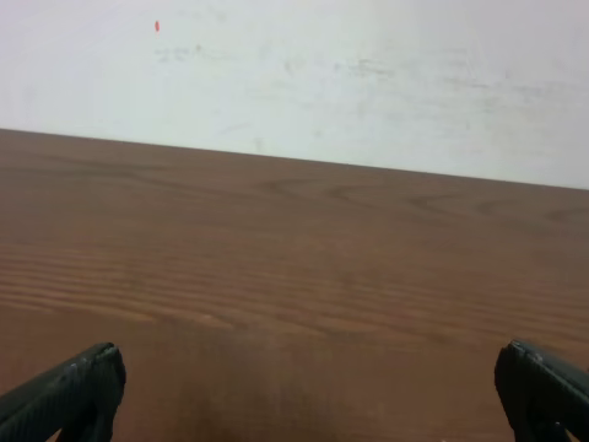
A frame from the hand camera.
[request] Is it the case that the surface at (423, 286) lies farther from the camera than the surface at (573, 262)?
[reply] No.
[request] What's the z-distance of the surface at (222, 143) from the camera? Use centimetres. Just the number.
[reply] 60.2
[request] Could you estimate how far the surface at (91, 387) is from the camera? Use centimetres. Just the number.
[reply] 8.3
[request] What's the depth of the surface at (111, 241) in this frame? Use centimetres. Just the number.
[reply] 39.9
